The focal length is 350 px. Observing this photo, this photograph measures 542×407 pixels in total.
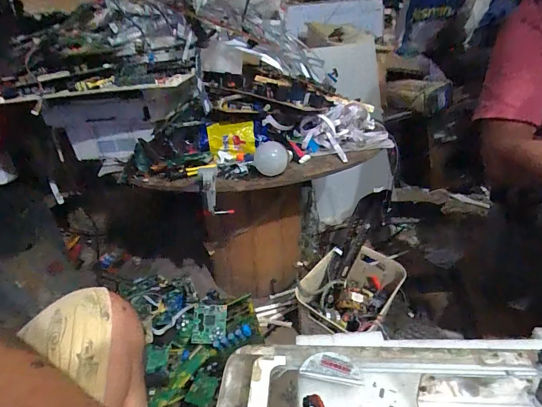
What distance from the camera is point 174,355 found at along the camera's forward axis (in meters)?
0.843

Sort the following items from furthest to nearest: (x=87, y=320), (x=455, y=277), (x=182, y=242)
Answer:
(x=182, y=242)
(x=455, y=277)
(x=87, y=320)

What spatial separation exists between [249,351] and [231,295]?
56.3 centimetres

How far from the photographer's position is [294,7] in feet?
6.175

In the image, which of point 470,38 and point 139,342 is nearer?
point 139,342

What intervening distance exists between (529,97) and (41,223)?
1.316 meters

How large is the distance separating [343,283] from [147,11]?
2.639 feet

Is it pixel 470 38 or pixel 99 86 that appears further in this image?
pixel 470 38

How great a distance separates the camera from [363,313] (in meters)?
0.836

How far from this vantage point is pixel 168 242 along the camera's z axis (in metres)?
1.301

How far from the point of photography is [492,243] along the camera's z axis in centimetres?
109.8

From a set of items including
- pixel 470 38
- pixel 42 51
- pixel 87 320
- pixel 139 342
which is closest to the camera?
pixel 87 320

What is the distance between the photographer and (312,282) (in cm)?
95.8

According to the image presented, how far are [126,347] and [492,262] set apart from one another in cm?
101.8

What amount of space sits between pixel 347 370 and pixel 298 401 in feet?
0.268

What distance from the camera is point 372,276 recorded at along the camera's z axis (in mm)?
993

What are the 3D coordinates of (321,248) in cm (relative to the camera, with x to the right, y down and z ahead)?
(17.7, 16.0, 122.8)

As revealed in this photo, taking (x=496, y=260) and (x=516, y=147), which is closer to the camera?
(x=516, y=147)

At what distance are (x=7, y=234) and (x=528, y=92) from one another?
1.375 metres

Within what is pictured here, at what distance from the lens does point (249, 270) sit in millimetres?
971

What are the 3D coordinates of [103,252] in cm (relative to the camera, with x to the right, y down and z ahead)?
(-64.1, 18.6, 133.6)

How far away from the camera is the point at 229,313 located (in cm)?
92.9

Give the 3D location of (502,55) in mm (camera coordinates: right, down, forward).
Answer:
(494, -316, 746)
